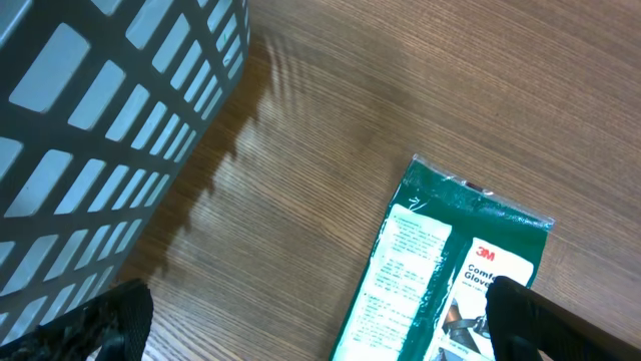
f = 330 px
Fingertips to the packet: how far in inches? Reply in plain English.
Distance from the claw tips to the packet is estimated at 8.2 inches.

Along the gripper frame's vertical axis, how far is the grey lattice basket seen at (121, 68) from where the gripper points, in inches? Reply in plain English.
For the arm to point straight at the grey lattice basket seen at (121, 68), its up/down shift in the gripper's frame is 2.2 inches up.

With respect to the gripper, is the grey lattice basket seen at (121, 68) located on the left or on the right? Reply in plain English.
Horizontally, the grey lattice basket is offset from the gripper to the left.

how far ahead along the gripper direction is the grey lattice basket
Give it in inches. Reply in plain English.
The forward distance from the fingertips along the gripper's pointing direction to the grey lattice basket is 2.2 inches.

